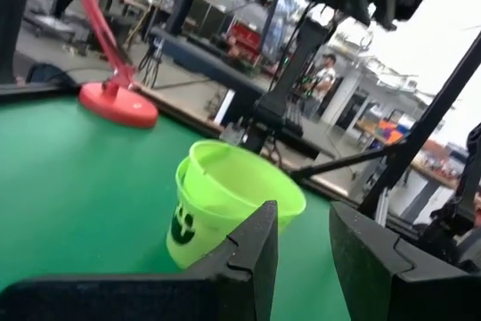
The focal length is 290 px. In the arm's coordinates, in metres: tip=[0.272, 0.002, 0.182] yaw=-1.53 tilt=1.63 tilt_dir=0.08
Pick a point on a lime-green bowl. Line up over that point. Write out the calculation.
Lime-green bowl: at (229, 212)
Spot straight below the gripper: below the picture
Offset right in the picture ≈ -0.017 m
Offset up in the picture ≈ 0.148 m
Picture right, in the arm's axes = (cos(yaw), sin(yaw)) = (cos(-1.53), sin(-1.53)) = (0.041, -0.999)
Picture up, in the arm's axes = (-sin(yaw), cos(yaw)) = (0.999, 0.041)
Move = offset right · picture right + offset up · picture up = -0.017 · (0.041, -0.999) + 0.148 · (0.999, 0.041) = (0.147, 0.023) m
New position = tip + move = (0.272, 0.002) + (0.147, 0.023) = (0.419, 0.025) m
Distance to move = √(0.147² + 0.023²) = 0.149 m
Lined up before moving (within 0.02 m)? 0.149 ≥ 0.02, so no
